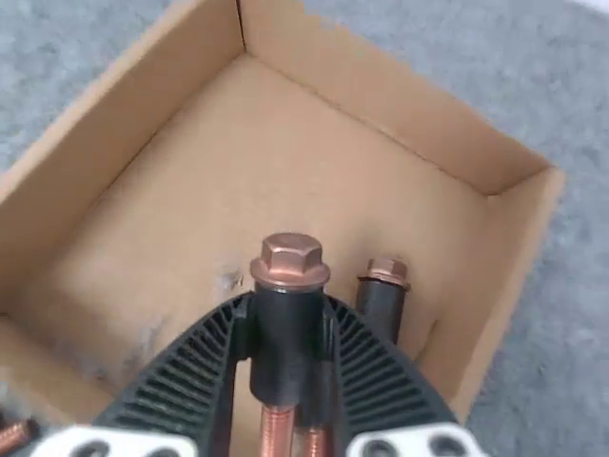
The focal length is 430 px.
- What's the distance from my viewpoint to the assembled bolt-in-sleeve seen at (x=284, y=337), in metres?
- About 0.109 metres from the camera.
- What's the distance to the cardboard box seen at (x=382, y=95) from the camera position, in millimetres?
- Close to 184 millimetres.
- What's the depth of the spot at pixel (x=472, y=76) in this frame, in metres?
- Looks like 0.223 metres.
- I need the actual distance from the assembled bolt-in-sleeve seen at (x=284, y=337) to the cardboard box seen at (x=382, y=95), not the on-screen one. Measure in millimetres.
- It comes to 119 millimetres.
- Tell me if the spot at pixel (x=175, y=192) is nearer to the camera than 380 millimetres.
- Yes
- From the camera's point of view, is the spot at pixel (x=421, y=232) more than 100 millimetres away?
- Yes
